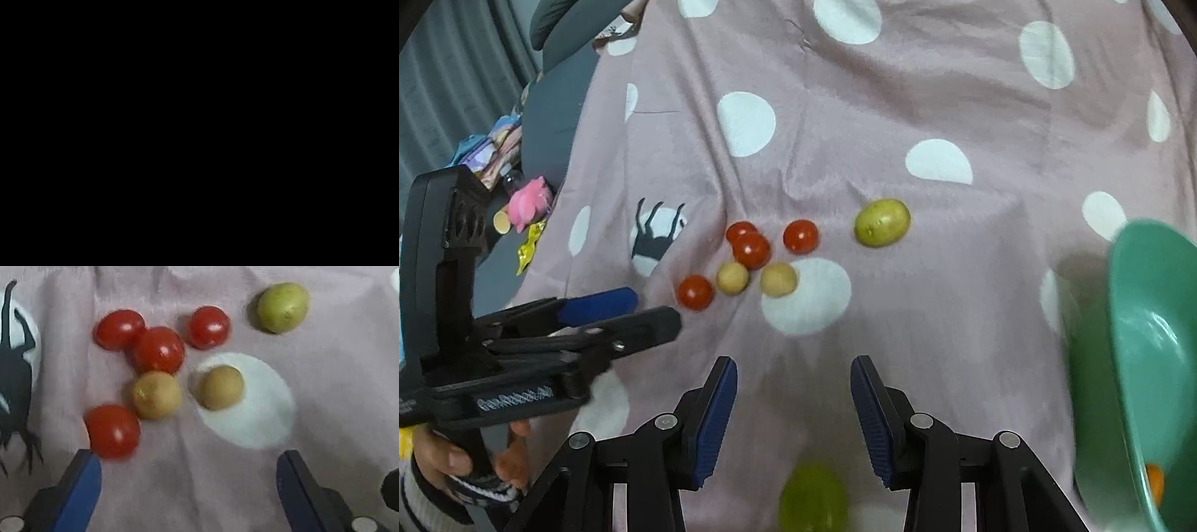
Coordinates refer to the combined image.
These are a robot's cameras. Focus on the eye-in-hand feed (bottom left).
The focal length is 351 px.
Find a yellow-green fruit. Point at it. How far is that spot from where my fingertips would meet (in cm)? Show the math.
Where the fingertips would meet: pixel (192, 459), depth ≈ 13.1 cm
Yellow-green fruit: pixel (282, 306), depth ≈ 24.6 cm
Ahead = object depth − fingertip depth = 24.6 − 13.1 = 11.5 cm
Right of the fingertips ≈ 6.5 cm
Down from the fingertips ≈ -7.9 cm
Distance = √(ahead² + right² + down²) = √(11.5² + 6.5² + (-7.9)²) = 15.4 cm
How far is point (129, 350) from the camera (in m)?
0.21
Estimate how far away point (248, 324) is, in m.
0.26
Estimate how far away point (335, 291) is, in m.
0.29
